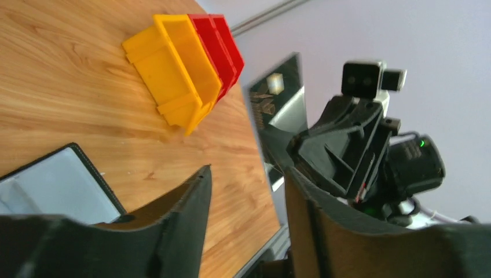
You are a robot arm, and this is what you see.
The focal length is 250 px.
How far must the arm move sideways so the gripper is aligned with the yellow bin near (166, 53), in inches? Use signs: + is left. +4.8
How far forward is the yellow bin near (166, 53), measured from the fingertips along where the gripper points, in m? 0.249
